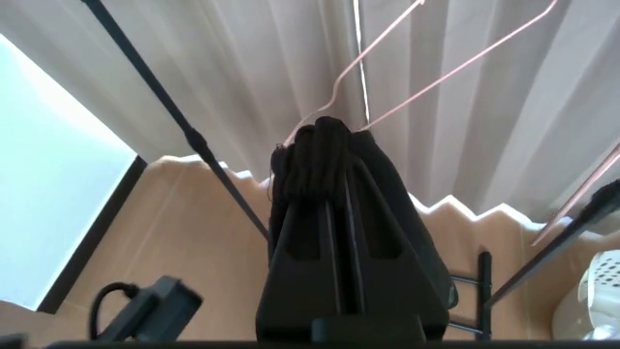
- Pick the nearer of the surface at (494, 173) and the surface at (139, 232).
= surface at (494, 173)
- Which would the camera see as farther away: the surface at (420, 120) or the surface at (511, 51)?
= surface at (420, 120)
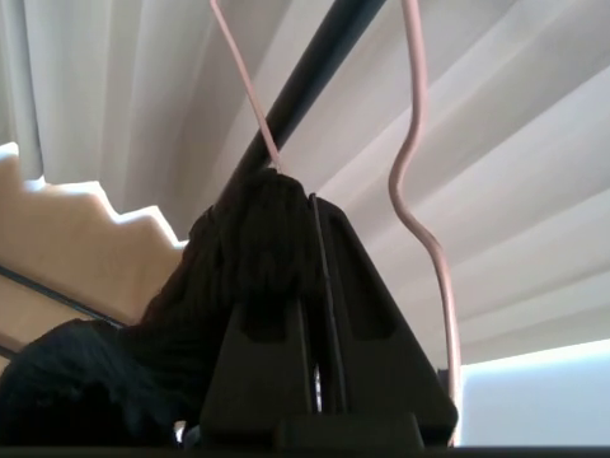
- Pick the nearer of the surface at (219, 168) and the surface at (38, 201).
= surface at (219, 168)
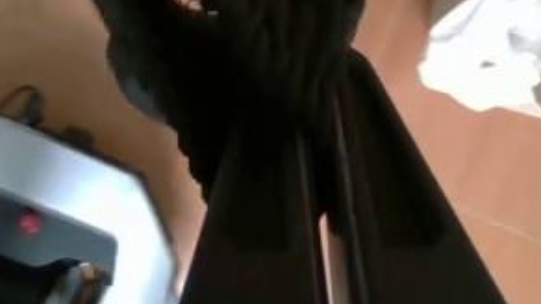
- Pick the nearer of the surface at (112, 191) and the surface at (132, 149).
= surface at (112, 191)
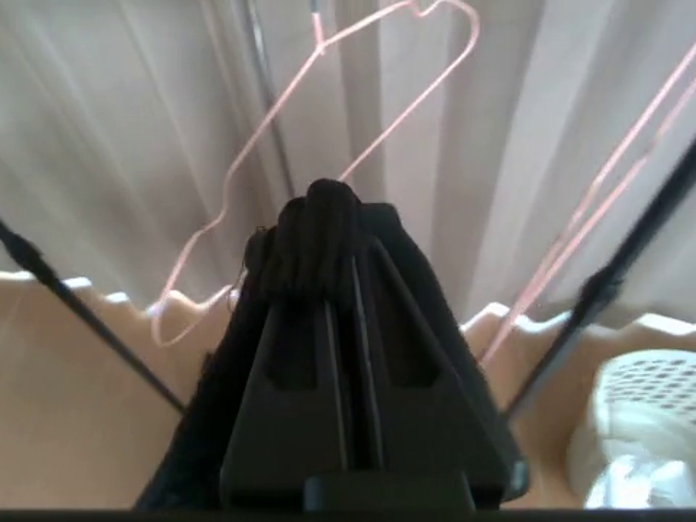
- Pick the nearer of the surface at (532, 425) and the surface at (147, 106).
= surface at (147, 106)
